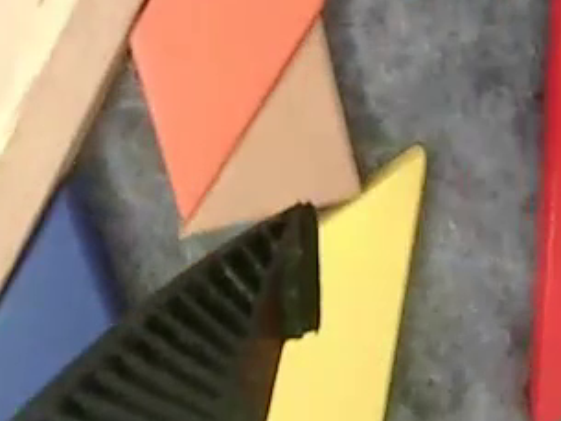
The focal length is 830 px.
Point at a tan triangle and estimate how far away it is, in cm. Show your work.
Position in the image: (284, 147)
Opposite edges: (250, 125), (353, 193)
Size in pixels = √((353 - 250)² + (193 - 125)²) = 123 px
Physical size ≈ 2.3 cm
Depth = focal length · physical size / size in pixels = 830 · 2.3 / 123 = 15.5 cm
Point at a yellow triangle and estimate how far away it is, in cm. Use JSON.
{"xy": [341, 361], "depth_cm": 16.2}
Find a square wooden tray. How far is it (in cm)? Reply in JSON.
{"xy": [83, 50], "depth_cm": 14.5}
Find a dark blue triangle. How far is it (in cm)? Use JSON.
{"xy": [46, 307], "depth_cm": 15.5}
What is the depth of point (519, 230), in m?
0.166
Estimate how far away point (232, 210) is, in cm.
15.4
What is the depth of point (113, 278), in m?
0.162
